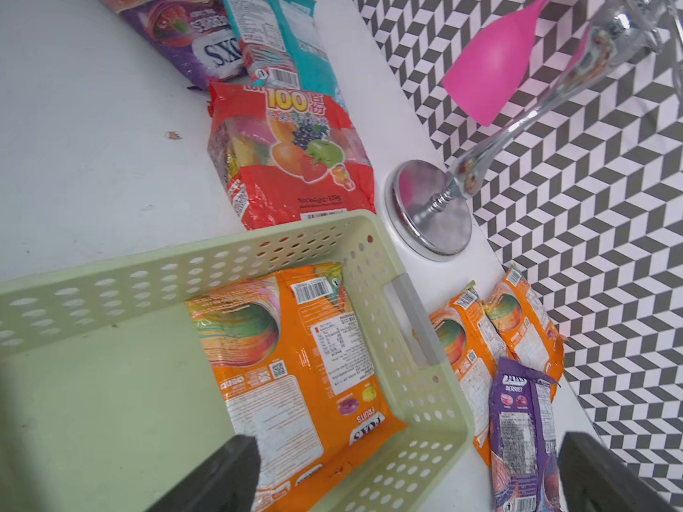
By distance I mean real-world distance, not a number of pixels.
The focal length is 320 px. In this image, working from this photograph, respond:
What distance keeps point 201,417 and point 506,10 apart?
551mm

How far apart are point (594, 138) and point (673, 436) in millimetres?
415

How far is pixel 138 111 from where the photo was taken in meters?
0.320

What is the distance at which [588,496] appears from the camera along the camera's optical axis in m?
0.070

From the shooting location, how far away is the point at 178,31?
0.338 meters

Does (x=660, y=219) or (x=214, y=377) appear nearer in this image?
(x=214, y=377)

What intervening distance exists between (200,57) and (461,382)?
42.5 centimetres

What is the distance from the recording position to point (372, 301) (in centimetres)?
30.4

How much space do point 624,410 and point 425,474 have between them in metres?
0.420

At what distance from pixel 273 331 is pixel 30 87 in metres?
0.259

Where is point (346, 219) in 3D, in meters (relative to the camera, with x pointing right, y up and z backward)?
(0.007, 0.030, -0.279)

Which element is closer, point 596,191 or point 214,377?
point 214,377

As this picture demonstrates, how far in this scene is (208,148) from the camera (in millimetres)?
320

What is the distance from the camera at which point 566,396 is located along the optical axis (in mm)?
477

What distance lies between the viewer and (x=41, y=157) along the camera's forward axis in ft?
0.890

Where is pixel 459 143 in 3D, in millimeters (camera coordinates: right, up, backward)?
(200, 176, -507)

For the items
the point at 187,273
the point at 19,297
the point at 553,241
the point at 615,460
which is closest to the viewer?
the point at 615,460

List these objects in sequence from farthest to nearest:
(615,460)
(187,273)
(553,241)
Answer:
1. (553,241)
2. (187,273)
3. (615,460)

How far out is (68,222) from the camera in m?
0.262

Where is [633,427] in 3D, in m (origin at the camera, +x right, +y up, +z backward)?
(0.449, -0.247, -0.420)

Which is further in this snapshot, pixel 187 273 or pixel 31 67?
pixel 31 67

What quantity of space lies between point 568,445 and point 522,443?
0.341 m

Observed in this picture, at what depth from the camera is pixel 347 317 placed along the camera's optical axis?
30.9cm
